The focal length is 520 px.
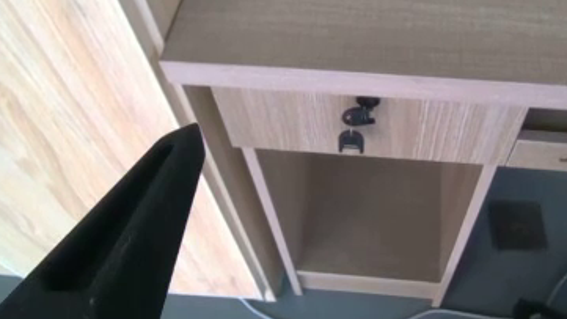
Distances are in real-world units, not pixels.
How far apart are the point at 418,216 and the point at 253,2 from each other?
62.6cm

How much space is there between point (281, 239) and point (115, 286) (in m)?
0.732

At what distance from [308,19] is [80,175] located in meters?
0.349

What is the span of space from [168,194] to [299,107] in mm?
385

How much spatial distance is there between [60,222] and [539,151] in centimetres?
64.3

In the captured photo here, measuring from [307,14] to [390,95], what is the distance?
0.347 feet

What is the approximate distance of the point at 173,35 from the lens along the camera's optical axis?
466 mm

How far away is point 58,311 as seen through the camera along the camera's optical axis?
0.274 ft

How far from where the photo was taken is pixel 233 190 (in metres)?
0.672

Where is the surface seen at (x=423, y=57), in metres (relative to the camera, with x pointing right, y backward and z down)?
(0.116, -0.424, -0.085)

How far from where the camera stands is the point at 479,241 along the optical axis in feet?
3.482

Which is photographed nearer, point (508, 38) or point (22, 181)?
point (508, 38)

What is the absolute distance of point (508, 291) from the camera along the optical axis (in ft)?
3.271

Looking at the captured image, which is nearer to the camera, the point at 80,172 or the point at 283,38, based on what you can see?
the point at 283,38

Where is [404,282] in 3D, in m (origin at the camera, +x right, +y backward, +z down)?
(0.217, -0.919, 0.222)

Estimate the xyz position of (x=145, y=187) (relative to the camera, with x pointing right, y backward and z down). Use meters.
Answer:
(-0.028, -0.111, 0.006)

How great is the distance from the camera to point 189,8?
0.482 metres

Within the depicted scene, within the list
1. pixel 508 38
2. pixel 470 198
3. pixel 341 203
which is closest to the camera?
pixel 508 38

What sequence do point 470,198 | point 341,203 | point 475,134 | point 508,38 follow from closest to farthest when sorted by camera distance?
1. point 508,38
2. point 475,134
3. point 470,198
4. point 341,203

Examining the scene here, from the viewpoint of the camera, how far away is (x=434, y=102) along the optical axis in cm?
45.9

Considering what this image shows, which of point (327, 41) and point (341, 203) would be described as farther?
point (341, 203)

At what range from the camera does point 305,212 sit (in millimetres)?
990

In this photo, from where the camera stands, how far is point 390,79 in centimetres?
41.9
